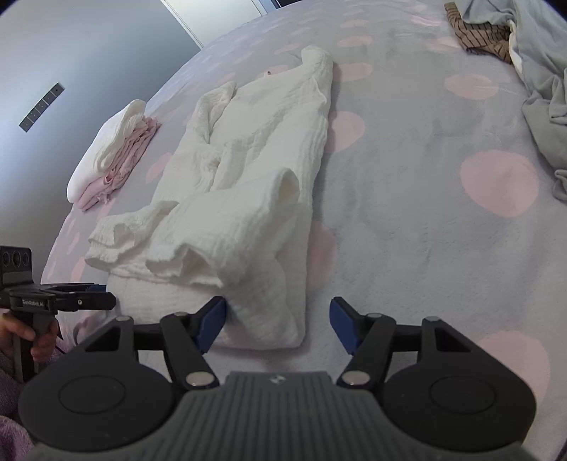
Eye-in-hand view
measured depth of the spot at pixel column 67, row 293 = 0.193 m.
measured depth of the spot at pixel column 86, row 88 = 1.330 m.
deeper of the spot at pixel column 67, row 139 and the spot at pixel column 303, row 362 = The spot at pixel column 67, row 139.
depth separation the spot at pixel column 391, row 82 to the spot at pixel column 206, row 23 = 1.675 m.
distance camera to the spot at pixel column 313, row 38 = 0.462 m.
